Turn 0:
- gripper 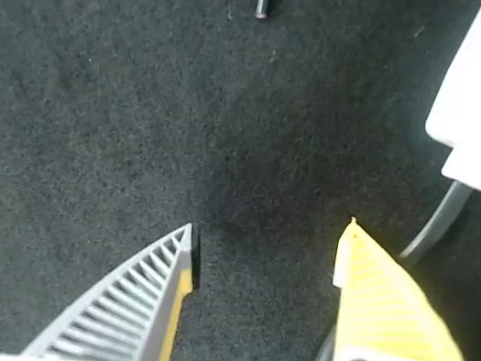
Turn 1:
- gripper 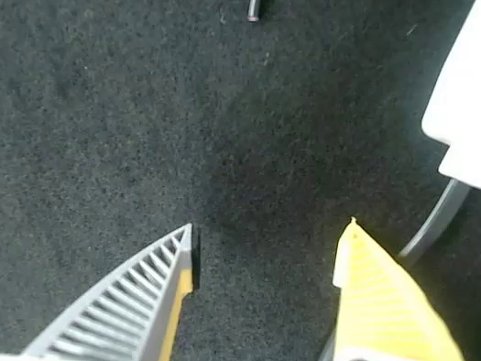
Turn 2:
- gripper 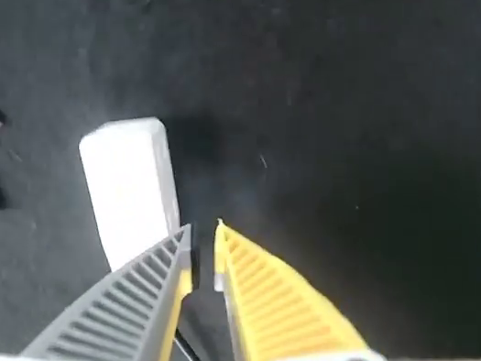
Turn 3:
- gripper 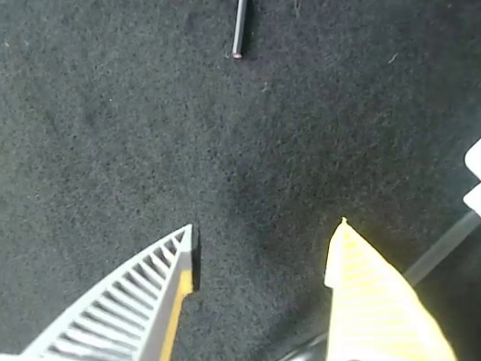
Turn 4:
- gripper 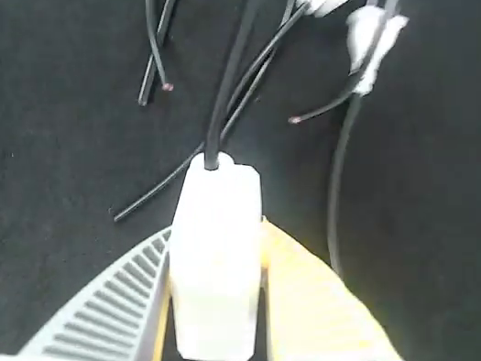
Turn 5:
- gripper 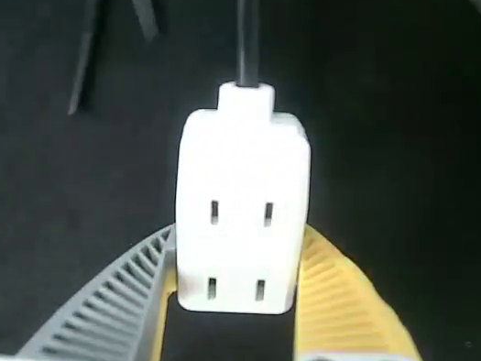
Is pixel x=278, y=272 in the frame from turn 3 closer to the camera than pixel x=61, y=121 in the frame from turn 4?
Yes

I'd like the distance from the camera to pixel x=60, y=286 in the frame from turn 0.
Around 0.144 metres

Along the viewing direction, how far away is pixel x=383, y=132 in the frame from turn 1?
Around 0.118 metres

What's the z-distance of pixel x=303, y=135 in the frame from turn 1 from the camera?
Around 0.121 metres

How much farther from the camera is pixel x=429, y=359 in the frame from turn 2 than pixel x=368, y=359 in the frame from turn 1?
0.090 metres

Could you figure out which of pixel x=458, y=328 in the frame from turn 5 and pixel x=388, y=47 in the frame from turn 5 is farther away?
Pixel x=458, y=328 in the frame from turn 5

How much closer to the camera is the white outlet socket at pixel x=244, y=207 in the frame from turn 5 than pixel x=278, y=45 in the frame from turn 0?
0.020 metres

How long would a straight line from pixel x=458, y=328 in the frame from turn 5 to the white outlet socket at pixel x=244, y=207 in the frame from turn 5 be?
Around 0.138 metres

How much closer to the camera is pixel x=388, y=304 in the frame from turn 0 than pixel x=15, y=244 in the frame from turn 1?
0.051 metres

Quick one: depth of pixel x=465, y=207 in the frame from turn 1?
Around 0.118 metres

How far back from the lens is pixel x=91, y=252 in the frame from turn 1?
Around 0.140 metres

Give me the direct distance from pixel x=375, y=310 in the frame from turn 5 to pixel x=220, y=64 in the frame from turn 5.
Around 0.081 metres

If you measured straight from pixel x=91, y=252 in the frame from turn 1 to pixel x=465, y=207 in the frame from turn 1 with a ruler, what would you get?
Around 0.115 metres

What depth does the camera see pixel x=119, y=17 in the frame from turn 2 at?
Around 0.139 metres

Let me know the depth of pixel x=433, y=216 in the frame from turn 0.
Around 0.120 metres

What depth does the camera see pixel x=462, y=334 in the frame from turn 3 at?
Around 0.128 metres

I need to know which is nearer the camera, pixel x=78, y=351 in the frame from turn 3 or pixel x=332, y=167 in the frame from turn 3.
Pixel x=78, y=351 in the frame from turn 3

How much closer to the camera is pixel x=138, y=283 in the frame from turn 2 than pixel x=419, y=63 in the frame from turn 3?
0.026 metres

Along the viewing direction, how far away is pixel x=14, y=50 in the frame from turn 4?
Around 0.171 metres

